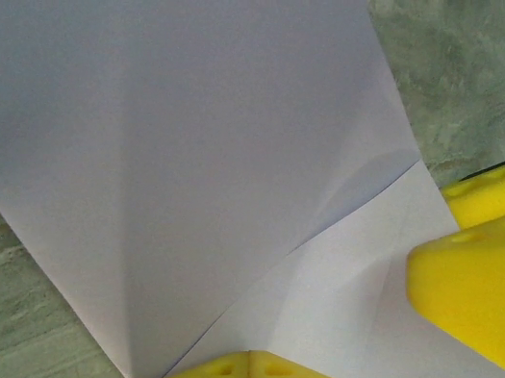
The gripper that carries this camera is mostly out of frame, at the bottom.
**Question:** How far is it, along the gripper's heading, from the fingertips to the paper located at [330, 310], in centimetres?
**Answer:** It's 1.9 cm.

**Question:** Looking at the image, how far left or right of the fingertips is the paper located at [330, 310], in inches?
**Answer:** My estimate is 0.9 in to the right.

